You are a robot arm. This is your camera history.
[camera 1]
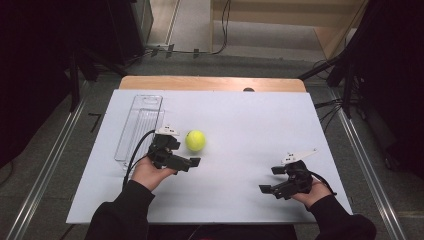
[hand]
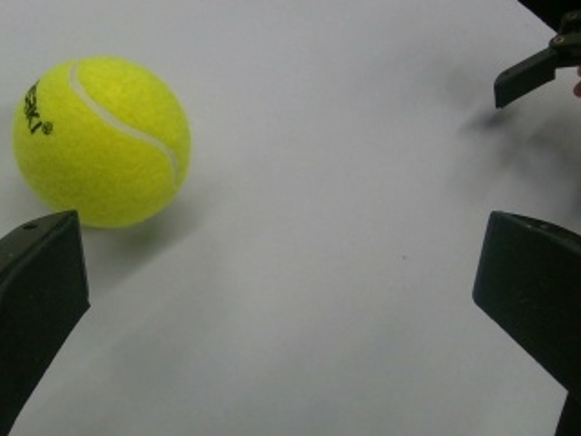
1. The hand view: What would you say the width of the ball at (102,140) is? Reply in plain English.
Maybe 2.4 inches.
